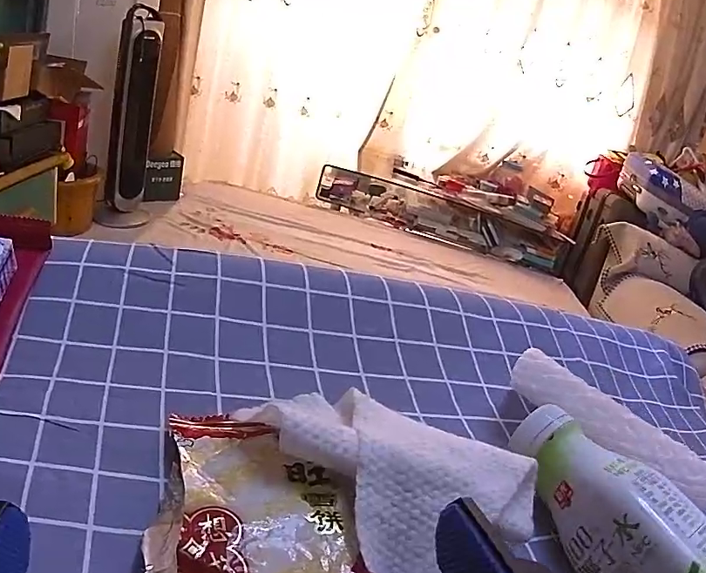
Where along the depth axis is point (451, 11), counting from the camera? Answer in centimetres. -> It's about 239.5cm away.
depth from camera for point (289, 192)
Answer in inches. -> I'd estimate 106.3in.
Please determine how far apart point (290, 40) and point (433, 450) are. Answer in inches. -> I'd say 103.1in.
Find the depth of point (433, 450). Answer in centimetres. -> Roughly 18.9cm from the viewpoint.
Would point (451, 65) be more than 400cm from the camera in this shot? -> Nope
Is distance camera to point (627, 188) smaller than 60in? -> Nope
